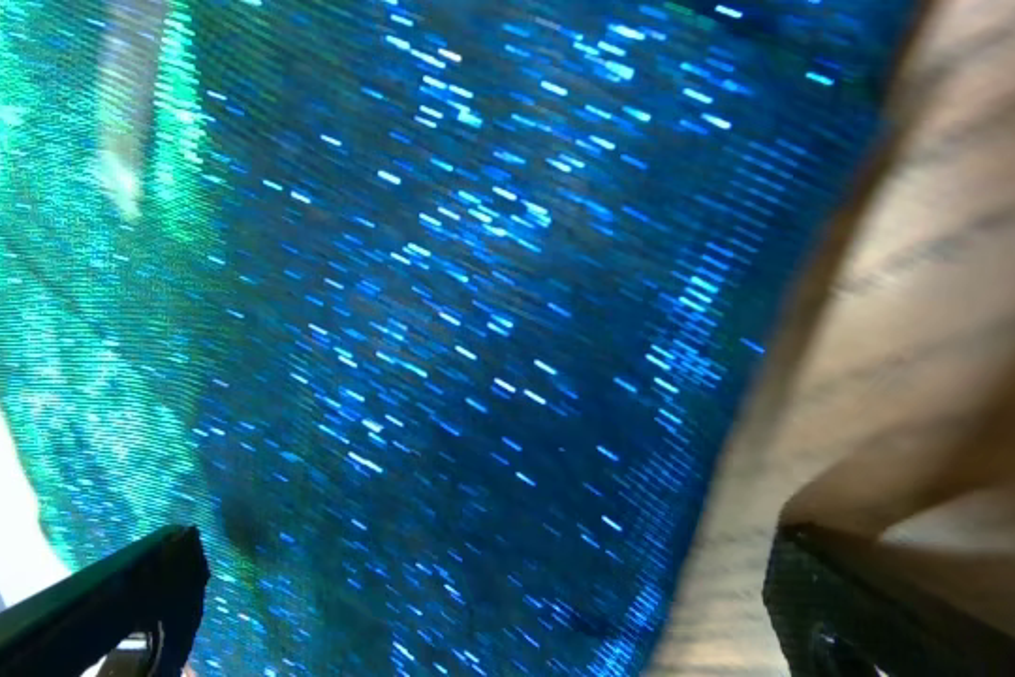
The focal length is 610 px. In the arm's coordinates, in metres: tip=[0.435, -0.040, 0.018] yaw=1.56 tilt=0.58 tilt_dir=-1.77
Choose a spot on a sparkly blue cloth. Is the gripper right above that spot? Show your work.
Sparkly blue cloth: pixel (393, 236)
Where the gripper would land: (558, 487)
Gap right in the picture ≈ -0.034 m
Gap up in the picture ≈ 0.045 m
Picture right, in the arm's axes = (cos(yaw), sin(yaw)) = (cos(1.56), sin(1.56)) = (0.011, 1.000)
Picture up, in the arm's axes = (-sin(yaw), cos(yaw)) = (-1.000, 0.011)
Move = gap right × picture right + gap up × picture up = -0.034 × (0.011, 1.000) + 0.045 × (-1.000, 0.011) = (-0.045, -0.034) m
Goal = tip + move = (0.435, -0.040) + (-0.045, -0.034) = (0.390, -0.074) m
Length of the move = √((-0.045)² + (-0.034)²) = 0.056 m
Lined up (within 0.02 m)? 0.056 ≥ 0.02, so no
